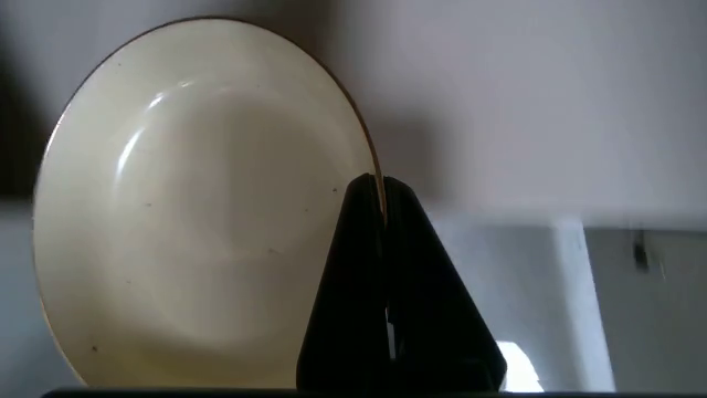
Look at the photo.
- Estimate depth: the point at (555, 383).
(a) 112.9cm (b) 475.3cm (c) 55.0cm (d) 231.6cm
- (c) 55.0cm
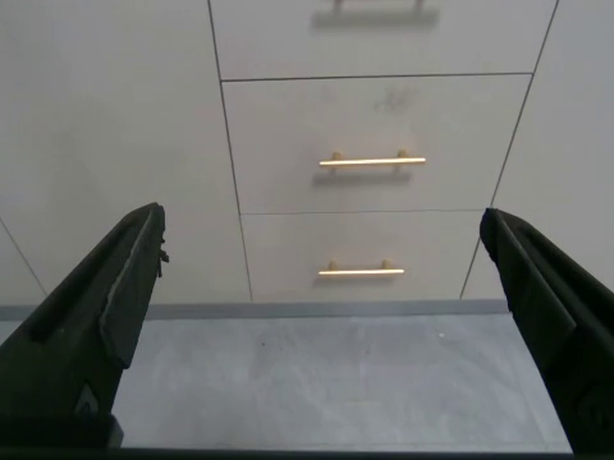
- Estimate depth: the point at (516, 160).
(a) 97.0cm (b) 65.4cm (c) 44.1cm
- (b) 65.4cm
